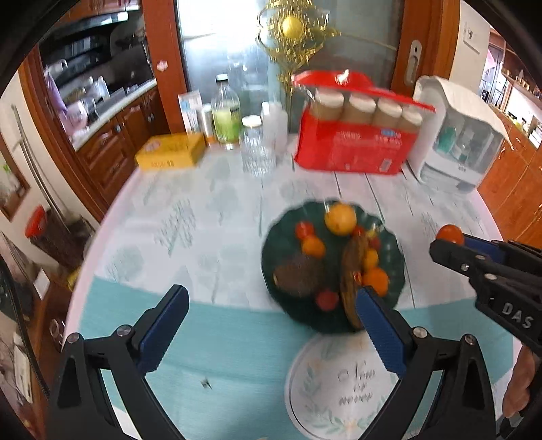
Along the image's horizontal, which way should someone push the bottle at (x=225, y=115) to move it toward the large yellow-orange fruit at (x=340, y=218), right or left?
Right.
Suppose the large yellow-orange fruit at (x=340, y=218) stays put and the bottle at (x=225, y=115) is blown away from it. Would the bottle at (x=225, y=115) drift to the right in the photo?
No.
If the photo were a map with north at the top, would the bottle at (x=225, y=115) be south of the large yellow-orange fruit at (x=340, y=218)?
No.
